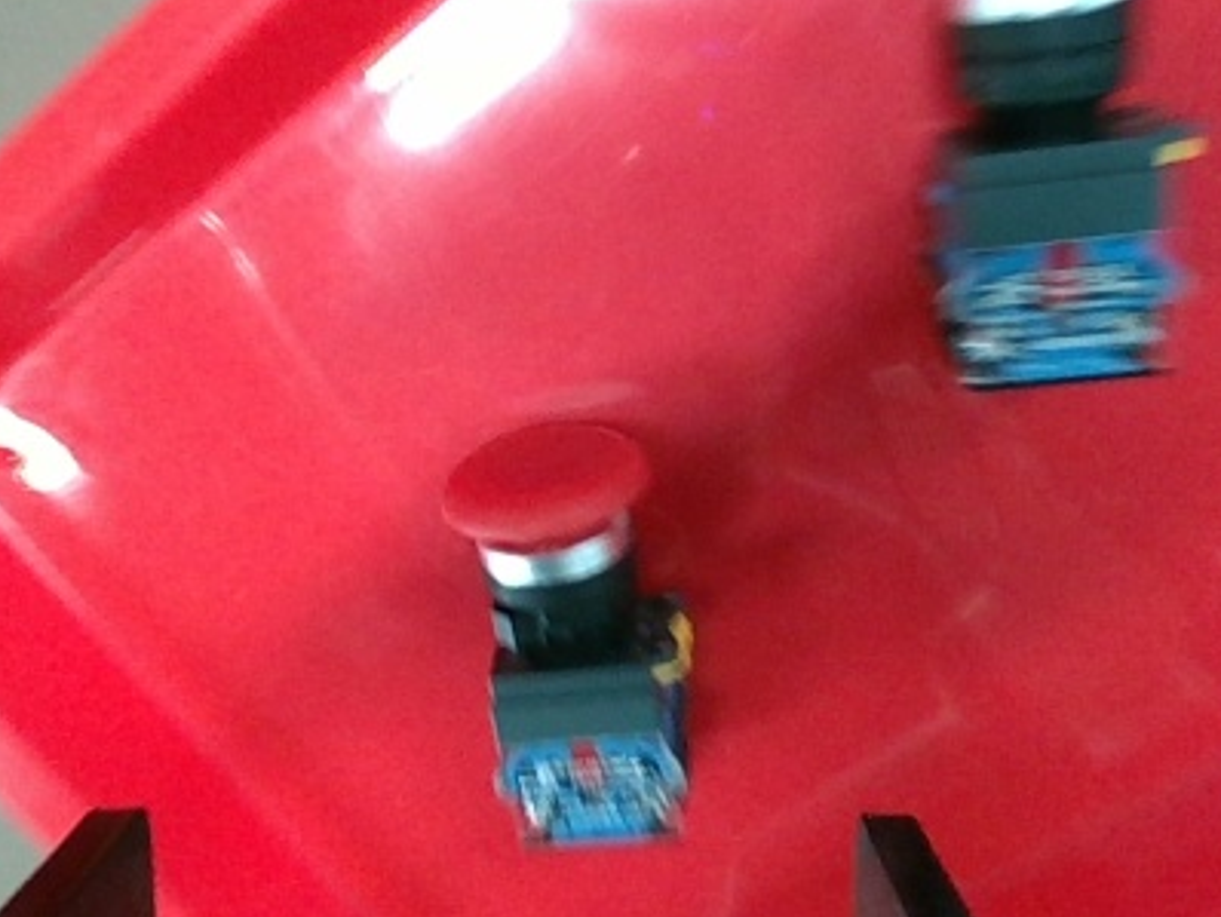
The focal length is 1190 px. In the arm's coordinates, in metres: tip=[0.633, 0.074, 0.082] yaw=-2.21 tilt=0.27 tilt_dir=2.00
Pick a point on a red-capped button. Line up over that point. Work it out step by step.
Red-capped button: at (544, 486)
Going straight down, the gripper lands at: (563, 643)
Error right in the picture: about -0.004 m
Error up in the picture: about 0.027 m
Picture right, in the arm's axes = (cos(yaw), sin(yaw)) = (cos(-2.21), sin(-2.21)) = (-0.597, -0.803)
Picture up, in the arm's axes = (-sin(yaw), cos(yaw)) = (0.803, -0.597)
Move = error right * picture right + error up * picture up = -0.004 * (-0.597, -0.803) + 0.027 * (0.803, -0.597) = (0.024, -0.013) m
Goal = tip + move = (0.633, 0.074) + (0.024, -0.013) = (0.657, 0.061) m
Length of the move = sqrt(0.024^2 + (-0.013)^2) = 0.027 m
Lined up before moving (within 0.02 m)? 0.027 >= 0.02, so no
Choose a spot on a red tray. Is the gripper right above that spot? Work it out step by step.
Red tray: at (544, 115)
Going straight down, the gripper lands at: (563, 643)
Error right in the picture: about -0.005 m
Error up in the picture: about 0.089 m
Picture right, in the arm's axes = (cos(yaw), sin(yaw)) = (cos(-2.21), sin(-2.21)) = (-0.597, -0.803)
Picture up, in the arm's axes = (-sin(yaw), cos(yaw)) = (0.803, -0.597)
Move = error right * picture right + error up * picture up = -0.005 * (-0.597, -0.803) + 0.089 * (0.803, -0.597) = (0.074, -0.049) m
Goal = tip + move = (0.633, 0.074) + (0.074, -0.049) = (0.707, 0.025) m
Length of the move = sqrt(0.074^2 + (-0.049)^2) = 0.089 m
Lined up (within 0.02 m)? 0.089 >= 0.02, so no
